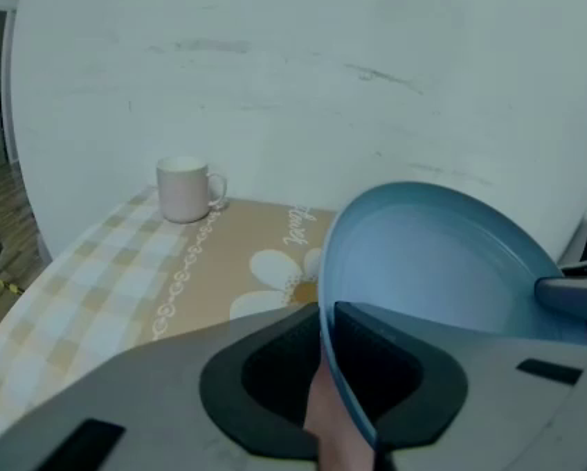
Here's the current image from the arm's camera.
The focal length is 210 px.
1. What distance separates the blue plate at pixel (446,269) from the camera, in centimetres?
15.2 cm
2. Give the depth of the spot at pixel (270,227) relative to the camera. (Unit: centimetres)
36.2 cm
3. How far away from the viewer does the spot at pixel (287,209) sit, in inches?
16.5 in
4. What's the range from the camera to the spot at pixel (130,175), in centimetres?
40.2 cm
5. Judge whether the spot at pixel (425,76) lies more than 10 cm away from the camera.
yes
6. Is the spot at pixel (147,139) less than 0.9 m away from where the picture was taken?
yes
